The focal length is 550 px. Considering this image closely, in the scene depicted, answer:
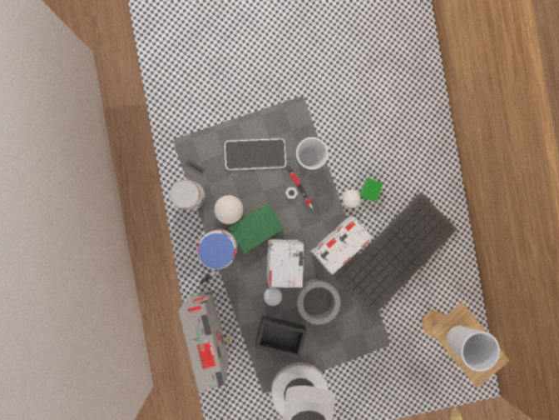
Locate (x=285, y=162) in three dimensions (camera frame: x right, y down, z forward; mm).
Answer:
(15, -116, 1320)

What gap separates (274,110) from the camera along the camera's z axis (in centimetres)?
132.6

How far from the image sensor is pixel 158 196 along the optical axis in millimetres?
2077

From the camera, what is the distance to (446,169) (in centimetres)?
134.8

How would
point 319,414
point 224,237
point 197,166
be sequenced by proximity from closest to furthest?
point 319,414, point 224,237, point 197,166

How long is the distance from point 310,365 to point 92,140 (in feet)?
3.48

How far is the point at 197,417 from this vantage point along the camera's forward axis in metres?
2.08

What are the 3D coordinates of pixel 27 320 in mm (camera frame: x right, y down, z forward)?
(-501, 220, 1111)

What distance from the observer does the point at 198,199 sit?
1196 mm

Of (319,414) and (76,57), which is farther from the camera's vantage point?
(76,57)

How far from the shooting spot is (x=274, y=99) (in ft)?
4.36

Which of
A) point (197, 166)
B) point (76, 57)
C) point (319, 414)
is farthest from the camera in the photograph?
point (76, 57)

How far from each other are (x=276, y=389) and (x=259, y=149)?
22.44 inches

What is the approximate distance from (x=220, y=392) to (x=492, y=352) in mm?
640

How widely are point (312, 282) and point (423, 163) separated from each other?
1.335 ft

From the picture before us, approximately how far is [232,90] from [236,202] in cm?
27.6

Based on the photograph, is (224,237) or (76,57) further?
(76,57)

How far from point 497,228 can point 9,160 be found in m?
1.07

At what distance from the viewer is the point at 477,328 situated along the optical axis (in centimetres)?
111.9

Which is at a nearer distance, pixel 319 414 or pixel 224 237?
pixel 319 414

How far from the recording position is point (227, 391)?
1319 millimetres

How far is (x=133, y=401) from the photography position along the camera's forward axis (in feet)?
5.79

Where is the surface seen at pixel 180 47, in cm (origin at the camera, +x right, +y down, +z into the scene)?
(-23.7, -38.7, 131.6)
